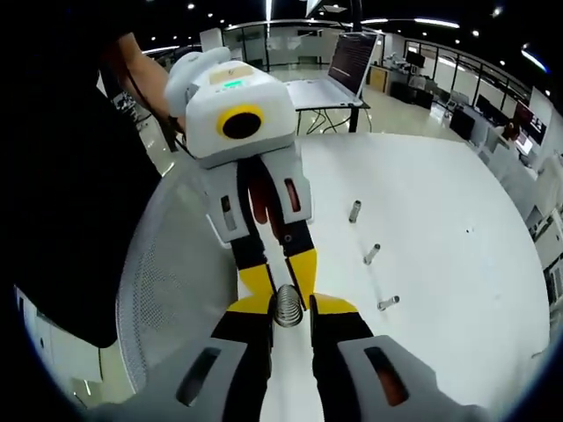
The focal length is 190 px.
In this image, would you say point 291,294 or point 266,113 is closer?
point 266,113

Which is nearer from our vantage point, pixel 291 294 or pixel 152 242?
pixel 291 294

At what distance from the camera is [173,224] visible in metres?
0.275

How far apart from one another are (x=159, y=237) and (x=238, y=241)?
201 millimetres

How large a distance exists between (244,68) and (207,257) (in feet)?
1.088

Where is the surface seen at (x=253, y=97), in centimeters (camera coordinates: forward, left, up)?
(8.0, 1.8, 6.0)

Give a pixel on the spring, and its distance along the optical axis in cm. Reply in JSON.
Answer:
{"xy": [288, 306], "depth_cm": 11.6}

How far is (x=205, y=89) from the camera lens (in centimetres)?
7.6

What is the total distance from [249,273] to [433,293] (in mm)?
357

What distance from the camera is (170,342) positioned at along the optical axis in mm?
173

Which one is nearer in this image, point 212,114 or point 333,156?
point 212,114

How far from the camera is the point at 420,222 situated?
0.363 metres

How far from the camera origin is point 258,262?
0.128 meters

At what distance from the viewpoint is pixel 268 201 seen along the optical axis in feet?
0.521

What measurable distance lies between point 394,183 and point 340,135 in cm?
27.7

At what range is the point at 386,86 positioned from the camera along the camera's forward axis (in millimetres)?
3343

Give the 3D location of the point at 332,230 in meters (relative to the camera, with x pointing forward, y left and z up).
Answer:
(0.368, -0.089, -0.032)

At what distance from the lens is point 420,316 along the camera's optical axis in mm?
238
